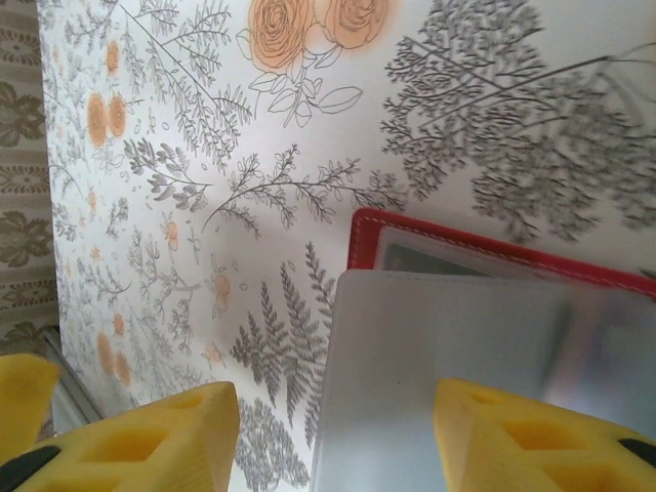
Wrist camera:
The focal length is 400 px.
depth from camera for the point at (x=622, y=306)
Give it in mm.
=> I'd estimate 92 millimeters.
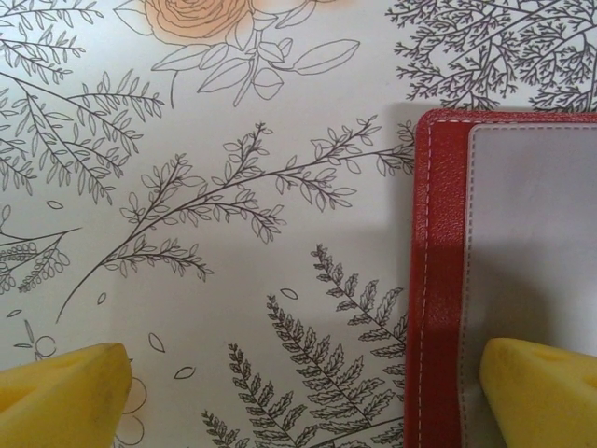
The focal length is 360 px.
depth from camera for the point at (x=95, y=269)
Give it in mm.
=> I'd estimate 112 millimeters.
